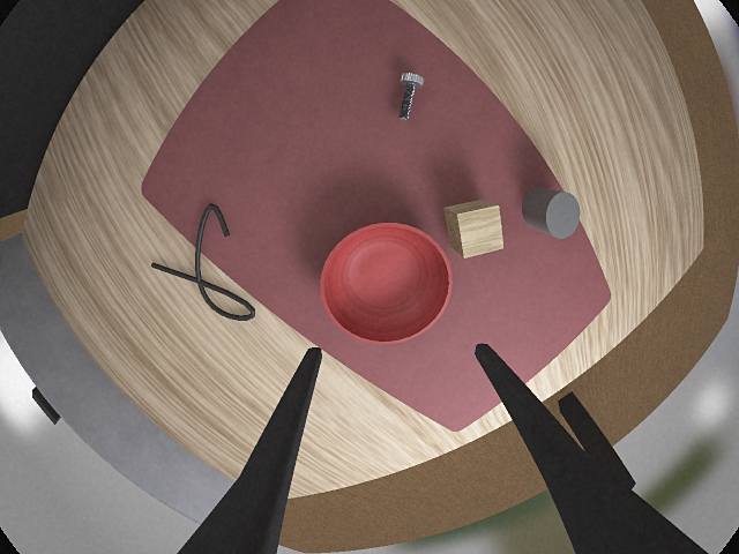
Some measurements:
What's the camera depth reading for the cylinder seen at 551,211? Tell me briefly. Estimated at 195 millimetres.
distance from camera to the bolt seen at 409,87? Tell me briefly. Close to 184 millimetres.
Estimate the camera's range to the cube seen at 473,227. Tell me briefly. Close to 205 millimetres.
